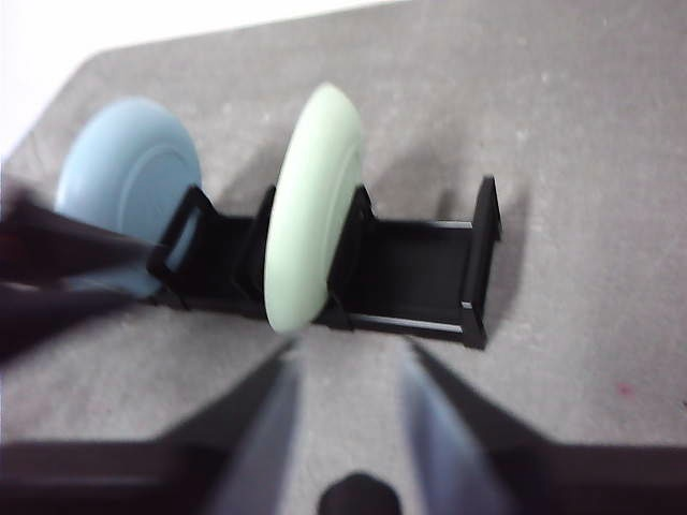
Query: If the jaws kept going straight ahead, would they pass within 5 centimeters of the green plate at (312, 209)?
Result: Yes.
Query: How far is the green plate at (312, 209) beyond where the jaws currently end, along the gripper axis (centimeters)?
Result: 19.3 centimeters.
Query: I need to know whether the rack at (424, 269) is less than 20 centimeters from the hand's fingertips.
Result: No.
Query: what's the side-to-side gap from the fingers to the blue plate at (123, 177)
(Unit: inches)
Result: Left 7.5 inches.
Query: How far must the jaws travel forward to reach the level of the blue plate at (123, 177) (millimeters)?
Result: 298 millimeters.
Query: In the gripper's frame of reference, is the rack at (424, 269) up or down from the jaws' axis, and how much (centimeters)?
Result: Down 10.1 centimeters.
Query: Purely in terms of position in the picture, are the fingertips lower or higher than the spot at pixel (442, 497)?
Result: Higher.
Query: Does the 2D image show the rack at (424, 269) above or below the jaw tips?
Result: Above.
